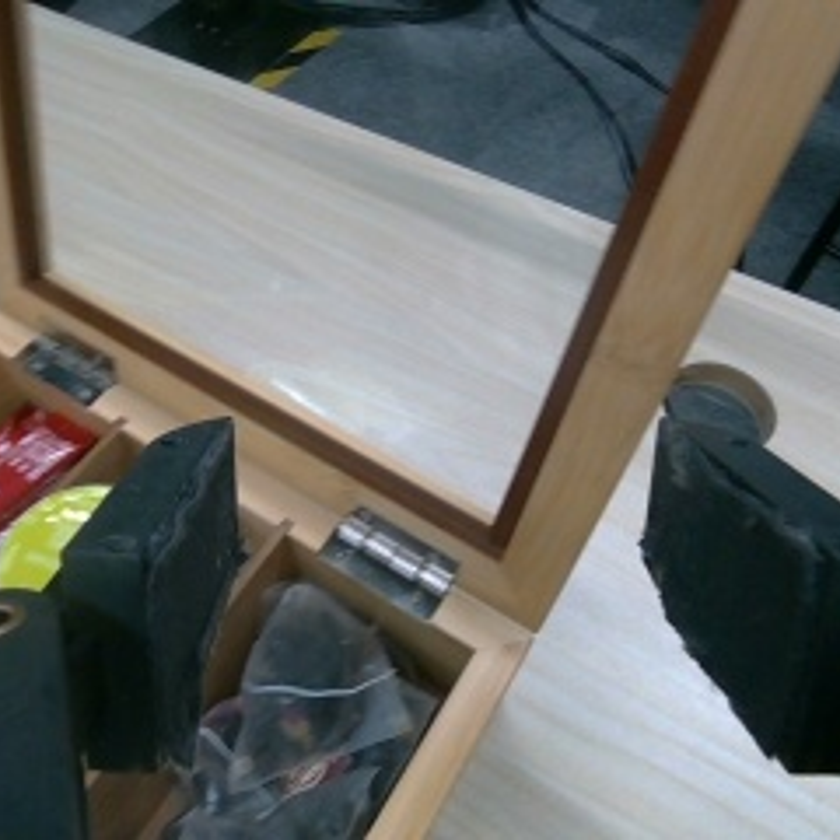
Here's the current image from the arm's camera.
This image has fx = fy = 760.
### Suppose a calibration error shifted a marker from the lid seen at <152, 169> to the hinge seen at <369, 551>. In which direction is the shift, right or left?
Right.

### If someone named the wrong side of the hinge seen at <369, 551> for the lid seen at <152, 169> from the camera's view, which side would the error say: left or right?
Right.

